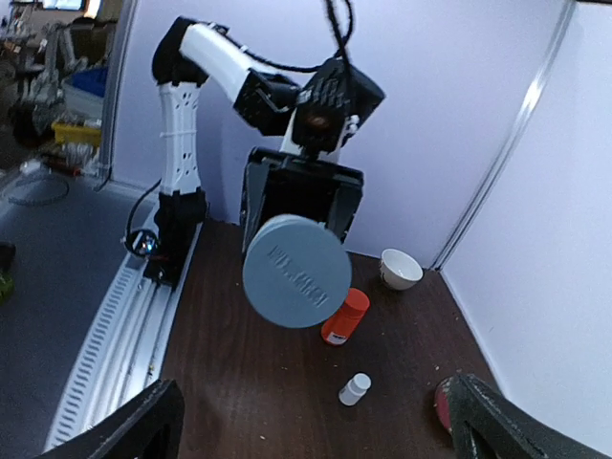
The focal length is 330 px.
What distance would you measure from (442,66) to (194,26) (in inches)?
22.20

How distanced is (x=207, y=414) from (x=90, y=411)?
0.541 feet

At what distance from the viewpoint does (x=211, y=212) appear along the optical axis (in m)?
0.837

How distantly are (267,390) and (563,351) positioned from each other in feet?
1.965

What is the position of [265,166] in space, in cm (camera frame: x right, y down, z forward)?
(-3.6, -4.8, 25.3)

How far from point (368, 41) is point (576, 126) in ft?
1.787

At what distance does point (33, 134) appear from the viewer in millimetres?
731

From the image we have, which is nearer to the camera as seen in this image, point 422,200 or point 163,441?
point 163,441

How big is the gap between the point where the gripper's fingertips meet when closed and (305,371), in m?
0.456

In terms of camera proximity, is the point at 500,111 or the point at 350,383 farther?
the point at 500,111

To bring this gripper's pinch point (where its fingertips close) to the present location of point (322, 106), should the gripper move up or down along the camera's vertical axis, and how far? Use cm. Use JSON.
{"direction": "up", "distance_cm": 13.4}

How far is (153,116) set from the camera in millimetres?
676

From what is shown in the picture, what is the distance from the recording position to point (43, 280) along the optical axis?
0.430m

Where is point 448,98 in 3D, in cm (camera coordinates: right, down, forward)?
(34.5, -32.2, 71.7)

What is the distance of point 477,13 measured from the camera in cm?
59.6

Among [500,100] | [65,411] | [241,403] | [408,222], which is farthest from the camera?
[408,222]

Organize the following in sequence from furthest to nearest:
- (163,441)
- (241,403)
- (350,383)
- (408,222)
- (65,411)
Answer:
(408,222), (350,383), (241,403), (65,411), (163,441)

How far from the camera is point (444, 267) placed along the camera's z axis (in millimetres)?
979

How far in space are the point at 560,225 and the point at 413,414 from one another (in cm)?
52.6

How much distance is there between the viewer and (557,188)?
2.022ft

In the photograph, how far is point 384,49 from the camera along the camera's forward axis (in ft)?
2.110

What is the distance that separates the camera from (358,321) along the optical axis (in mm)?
543

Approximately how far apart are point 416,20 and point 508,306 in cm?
71.7

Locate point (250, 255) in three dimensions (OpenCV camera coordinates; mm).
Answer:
(-27, 13, 143)

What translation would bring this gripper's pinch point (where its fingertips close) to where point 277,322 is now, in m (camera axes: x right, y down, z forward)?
(-0.017, -0.009, 0.058)

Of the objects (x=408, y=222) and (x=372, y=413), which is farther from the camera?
(x=408, y=222)

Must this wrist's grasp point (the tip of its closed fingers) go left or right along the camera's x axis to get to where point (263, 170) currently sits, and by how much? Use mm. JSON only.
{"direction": "left", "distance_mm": 39}
